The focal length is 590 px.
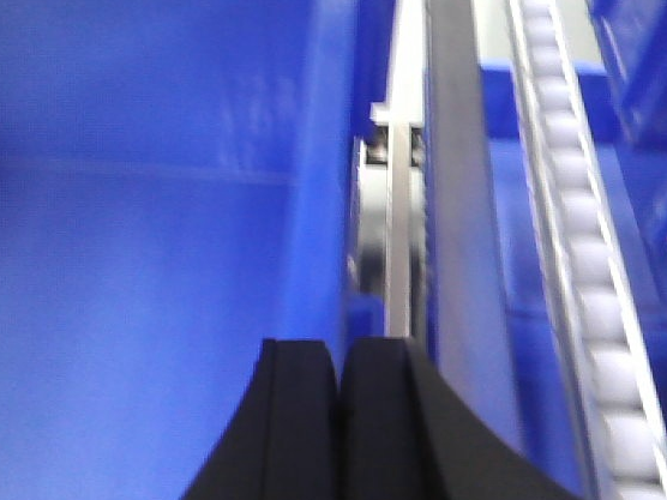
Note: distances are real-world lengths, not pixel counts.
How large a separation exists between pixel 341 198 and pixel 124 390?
177 millimetres

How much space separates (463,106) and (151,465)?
0.951 feet

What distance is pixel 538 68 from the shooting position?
1.568ft

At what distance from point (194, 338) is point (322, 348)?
0.761ft

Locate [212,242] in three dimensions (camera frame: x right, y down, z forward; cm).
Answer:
(-7.2, -0.5, 35.7)

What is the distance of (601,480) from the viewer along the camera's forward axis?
0.30 meters

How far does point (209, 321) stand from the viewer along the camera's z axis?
333mm

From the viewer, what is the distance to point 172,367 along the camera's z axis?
0.32 m

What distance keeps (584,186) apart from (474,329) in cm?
16.3

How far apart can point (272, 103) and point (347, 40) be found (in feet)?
0.35

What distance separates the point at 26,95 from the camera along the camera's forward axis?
341mm

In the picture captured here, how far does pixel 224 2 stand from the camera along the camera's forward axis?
0.27 metres

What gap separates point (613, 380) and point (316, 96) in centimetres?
22.3

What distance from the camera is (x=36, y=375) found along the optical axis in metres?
0.32

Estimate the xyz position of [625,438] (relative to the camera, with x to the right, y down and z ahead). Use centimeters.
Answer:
(14.8, 9.5, 30.8)

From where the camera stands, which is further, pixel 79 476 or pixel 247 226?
pixel 247 226

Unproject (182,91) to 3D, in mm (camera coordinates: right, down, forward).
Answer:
(-85, -89, 330)

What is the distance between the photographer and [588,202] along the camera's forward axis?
0.39 meters

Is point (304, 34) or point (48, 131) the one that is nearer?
point (304, 34)

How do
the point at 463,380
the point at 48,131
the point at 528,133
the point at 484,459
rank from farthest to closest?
the point at 528,133, the point at 48,131, the point at 463,380, the point at 484,459

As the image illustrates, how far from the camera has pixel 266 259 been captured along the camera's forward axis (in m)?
0.36

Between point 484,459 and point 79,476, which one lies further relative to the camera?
point 79,476

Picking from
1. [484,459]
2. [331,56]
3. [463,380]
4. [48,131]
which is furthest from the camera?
[48,131]
